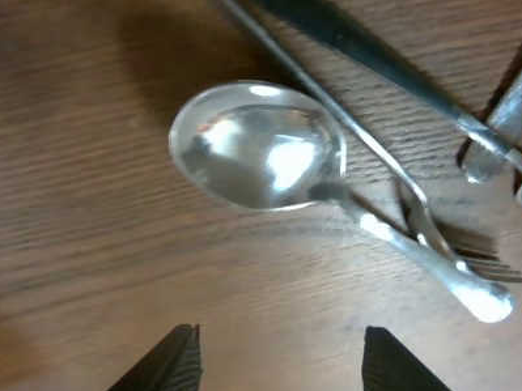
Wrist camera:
Prompt: Suppose the thin metal utensil seen at (513, 113) is centered in the frame; which way should the camera turn to center the spoon seen at (232, 128) instead, left or right?
Response: Left.

Prompt: After a horizontal flip of the picture, would the spoon seen at (232, 128) sit further to the left or right than the thin metal utensil seen at (513, 113)?
Response: Right.

